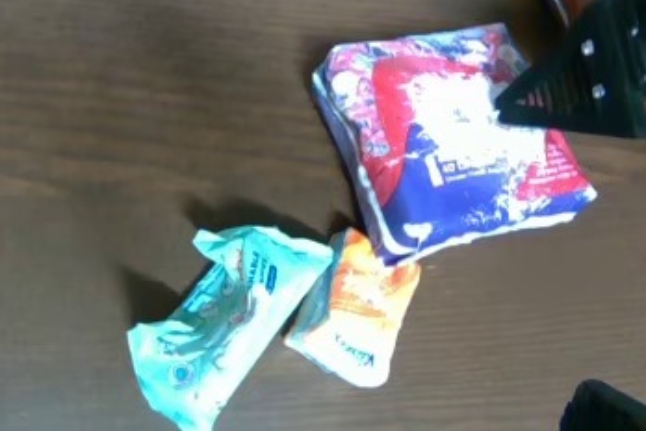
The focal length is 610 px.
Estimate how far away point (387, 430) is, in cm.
34.1
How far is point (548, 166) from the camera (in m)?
0.34
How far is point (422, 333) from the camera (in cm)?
36.0
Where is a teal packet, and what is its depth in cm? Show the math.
Location: (195, 350)
Opposite edges: (153, 407), (277, 228)
Apparent span = √((277 − 153)² + (407 − 228)²) = 218 px
Real span ≈ 10.8 cm
Depth = focal length × real span / apparent span = 610 × 10.8 / 218 = 30.2 cm
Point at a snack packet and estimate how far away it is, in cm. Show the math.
Location: (344, 335)
Opposite edges: (330, 371), (382, 262)
Apparent span = √((382 − 330)² + (371 − 262)²) = 121 px
Real span ≈ 6.5 cm
Depth = focal length × real span / apparent span = 610 × 6.5 / 121 = 32.8 cm
